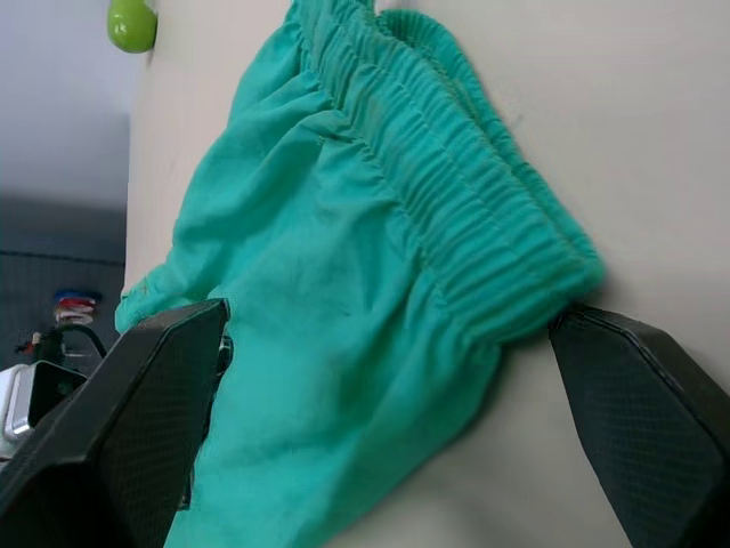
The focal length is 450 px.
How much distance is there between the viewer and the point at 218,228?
180 mm

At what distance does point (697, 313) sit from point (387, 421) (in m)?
0.066

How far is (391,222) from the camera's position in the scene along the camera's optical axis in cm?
10.9

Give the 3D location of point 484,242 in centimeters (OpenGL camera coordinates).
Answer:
(2.4, 0.5, -9.0)

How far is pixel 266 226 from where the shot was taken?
16.8 centimetres

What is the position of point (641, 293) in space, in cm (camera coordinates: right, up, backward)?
(5.2, -0.5, -8.3)

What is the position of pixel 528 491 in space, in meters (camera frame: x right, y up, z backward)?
(0.036, -0.049, -0.097)

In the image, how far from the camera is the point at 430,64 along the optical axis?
119mm

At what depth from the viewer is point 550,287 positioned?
84mm

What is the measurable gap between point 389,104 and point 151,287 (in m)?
0.196

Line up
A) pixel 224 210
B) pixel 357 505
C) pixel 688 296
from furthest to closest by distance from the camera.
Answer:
1. pixel 224 210
2. pixel 357 505
3. pixel 688 296

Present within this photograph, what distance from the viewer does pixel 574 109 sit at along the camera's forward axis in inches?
3.69

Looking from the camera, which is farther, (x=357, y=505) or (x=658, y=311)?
(x=357, y=505)

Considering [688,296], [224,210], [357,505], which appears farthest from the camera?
[224,210]

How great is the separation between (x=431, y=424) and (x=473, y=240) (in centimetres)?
4.4

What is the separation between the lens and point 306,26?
0.150 m

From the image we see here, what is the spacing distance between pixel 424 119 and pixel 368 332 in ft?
0.170

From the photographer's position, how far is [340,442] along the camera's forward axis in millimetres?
118

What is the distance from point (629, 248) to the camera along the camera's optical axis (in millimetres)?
85

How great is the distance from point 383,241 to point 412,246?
11 mm

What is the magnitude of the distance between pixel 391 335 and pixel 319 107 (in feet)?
0.241

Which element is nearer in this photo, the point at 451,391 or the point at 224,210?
the point at 451,391
